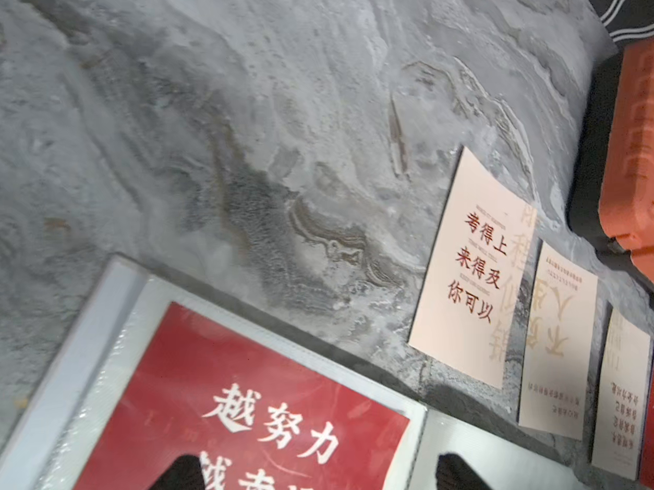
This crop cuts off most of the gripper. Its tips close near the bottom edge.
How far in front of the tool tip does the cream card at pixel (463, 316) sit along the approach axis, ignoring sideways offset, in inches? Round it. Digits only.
6
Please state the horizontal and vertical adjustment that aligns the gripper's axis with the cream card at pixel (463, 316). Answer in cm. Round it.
10 to the right, 5 down
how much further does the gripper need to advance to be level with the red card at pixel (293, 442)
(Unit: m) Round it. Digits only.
0.06
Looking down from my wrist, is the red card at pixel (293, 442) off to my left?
yes
